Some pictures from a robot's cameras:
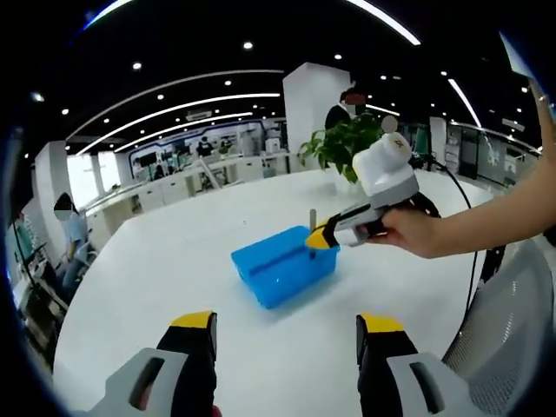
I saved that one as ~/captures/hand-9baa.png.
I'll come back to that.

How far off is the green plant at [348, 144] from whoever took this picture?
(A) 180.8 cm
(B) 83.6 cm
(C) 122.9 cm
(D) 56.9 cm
D

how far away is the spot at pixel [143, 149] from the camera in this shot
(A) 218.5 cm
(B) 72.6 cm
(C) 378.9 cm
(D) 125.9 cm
C

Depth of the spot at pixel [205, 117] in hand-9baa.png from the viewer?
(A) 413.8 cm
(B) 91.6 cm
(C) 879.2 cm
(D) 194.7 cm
A

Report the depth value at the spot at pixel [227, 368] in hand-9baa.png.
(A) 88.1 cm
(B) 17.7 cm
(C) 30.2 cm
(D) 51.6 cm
B

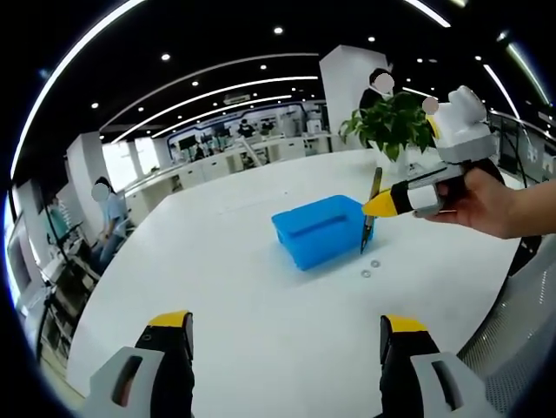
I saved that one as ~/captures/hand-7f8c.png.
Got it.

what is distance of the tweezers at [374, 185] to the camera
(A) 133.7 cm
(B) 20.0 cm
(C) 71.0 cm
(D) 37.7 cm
B

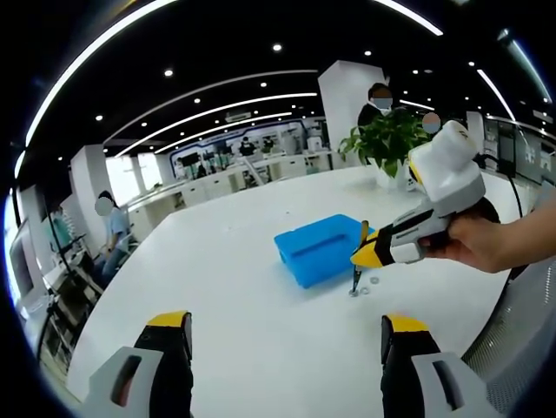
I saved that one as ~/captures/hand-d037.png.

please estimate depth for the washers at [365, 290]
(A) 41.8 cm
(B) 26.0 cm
B

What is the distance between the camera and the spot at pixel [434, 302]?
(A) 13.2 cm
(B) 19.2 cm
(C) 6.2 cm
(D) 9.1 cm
B

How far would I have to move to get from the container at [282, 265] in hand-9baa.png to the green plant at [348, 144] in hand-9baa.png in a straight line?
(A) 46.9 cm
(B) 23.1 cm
A

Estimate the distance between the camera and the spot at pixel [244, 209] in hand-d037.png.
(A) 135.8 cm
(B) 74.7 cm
B

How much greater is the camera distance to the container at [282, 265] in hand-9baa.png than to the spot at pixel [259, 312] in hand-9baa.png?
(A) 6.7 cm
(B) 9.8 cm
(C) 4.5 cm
B

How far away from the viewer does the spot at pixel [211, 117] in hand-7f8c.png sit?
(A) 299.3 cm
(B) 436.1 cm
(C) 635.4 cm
B

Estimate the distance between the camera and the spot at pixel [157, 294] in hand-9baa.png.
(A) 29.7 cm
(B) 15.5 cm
A

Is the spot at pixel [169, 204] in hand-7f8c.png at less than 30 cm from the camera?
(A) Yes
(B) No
B

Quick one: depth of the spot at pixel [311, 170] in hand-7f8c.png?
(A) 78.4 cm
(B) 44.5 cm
A

